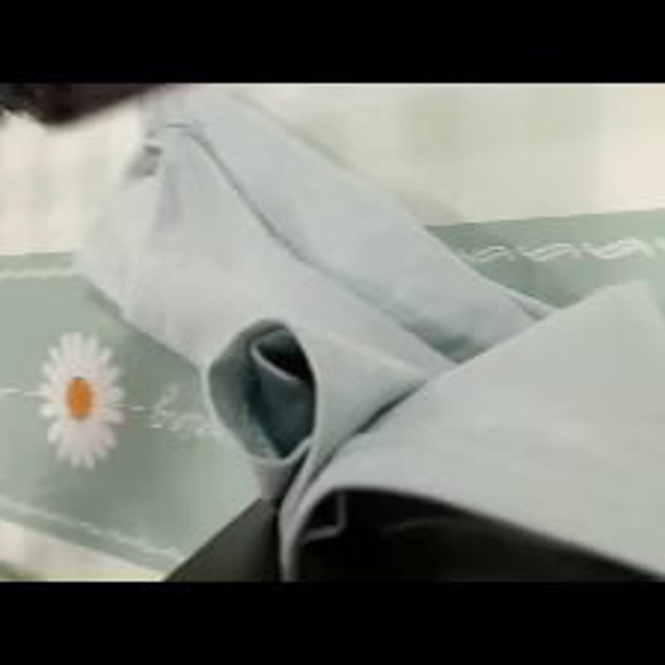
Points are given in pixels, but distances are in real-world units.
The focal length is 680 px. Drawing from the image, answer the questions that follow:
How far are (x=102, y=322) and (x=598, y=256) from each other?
403 mm

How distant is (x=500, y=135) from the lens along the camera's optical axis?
1.292 ft

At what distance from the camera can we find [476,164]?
1.321ft

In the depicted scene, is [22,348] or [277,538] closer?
[277,538]

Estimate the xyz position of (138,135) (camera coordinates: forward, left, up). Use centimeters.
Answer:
(56.7, 12.5, 19.5)

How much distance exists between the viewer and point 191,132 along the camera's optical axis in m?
0.505

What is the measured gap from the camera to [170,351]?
545 mm

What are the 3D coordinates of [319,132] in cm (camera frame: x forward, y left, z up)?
(46.5, -2.1, 16.2)

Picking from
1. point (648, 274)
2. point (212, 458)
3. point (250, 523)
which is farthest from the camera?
point (212, 458)

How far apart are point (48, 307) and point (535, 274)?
44.9 centimetres

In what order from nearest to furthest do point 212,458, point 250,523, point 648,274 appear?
point 250,523, point 648,274, point 212,458

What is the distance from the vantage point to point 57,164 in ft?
2.085

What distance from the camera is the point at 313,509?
0.570 ft

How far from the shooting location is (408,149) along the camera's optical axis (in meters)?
0.427

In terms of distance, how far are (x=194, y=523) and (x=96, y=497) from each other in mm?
121

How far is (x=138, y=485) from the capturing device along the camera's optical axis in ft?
1.880

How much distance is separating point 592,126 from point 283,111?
21.0cm

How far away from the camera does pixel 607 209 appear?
0.362 m

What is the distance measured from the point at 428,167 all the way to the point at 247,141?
13.7cm

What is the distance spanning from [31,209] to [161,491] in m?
0.312

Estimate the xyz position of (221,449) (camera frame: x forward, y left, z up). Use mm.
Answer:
(517, 51, -61)

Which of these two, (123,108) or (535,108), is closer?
(535,108)

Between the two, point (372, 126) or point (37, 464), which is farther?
point (37, 464)
